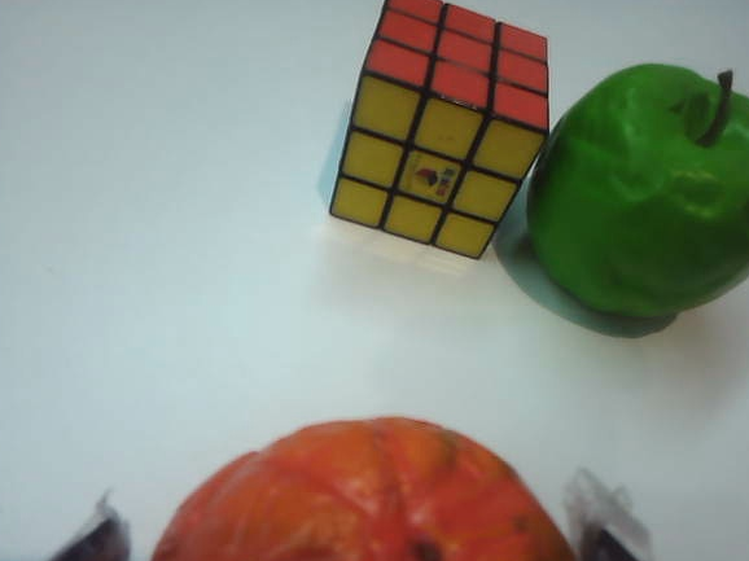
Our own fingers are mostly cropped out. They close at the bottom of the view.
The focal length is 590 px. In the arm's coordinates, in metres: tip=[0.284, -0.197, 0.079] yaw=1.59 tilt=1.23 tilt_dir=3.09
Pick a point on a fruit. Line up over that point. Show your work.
Fruit: at (369, 520)
Going straight down, the gripper lands at: (347, 542)
Offset right in the image ~ 0.002 m
Offset up in the image ~ 0.000 m
Image right, in the arm's axes = (cos(yaw), sin(yaw)) = (cos(1.59), sin(1.59)) = (-0.019, 1.000)
Image up, in the arm's axes = (-sin(yaw), cos(yaw)) = (-1.000, -0.019)
Move = offset right * image right + offset up * image up = 0.002 * (-0.019, 1.000) + 0.000 * (-1.000, -0.019) = (0.000, 0.002) m
Goal = tip + move = (0.284, -0.197) + (0.000, 0.002) = (0.284, -0.195) m
Length of the move = sqrt(0.000**2 + 0.002**2) = 0.002 m
Lined up before the move (within 0.02 m)? 0.002 < 0.02, so yes
